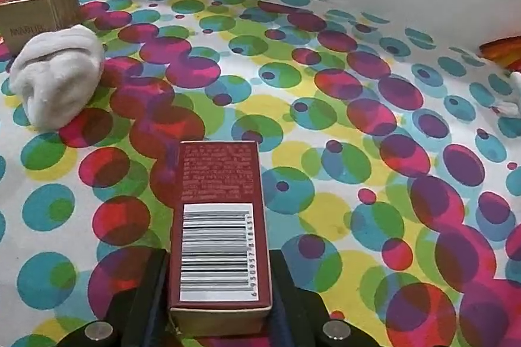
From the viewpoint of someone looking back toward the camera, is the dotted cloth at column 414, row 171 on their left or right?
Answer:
left
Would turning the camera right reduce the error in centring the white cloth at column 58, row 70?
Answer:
no
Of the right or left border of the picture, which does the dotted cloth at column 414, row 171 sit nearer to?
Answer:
right
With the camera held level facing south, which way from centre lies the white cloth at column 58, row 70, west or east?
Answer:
east
